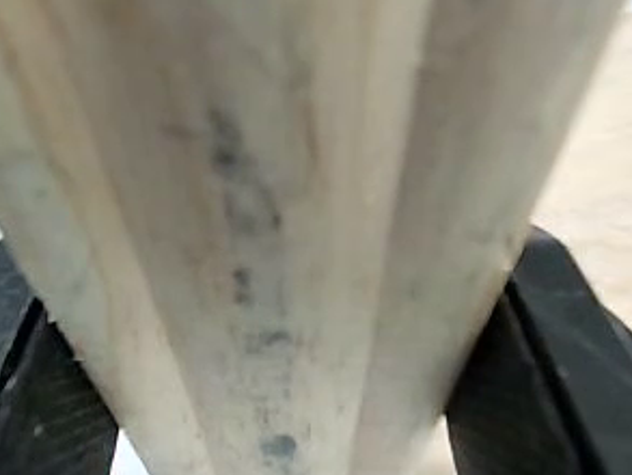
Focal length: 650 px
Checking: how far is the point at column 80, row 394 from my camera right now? The depth is 7.0cm.
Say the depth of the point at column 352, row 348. 6.4cm or so.
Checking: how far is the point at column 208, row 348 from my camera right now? Depth: 6.3cm.
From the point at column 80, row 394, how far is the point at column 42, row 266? approx 2.1cm
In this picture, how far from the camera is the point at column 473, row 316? Depth: 6.5cm.
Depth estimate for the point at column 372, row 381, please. 6.9cm.
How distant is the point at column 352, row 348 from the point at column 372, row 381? 0.7cm
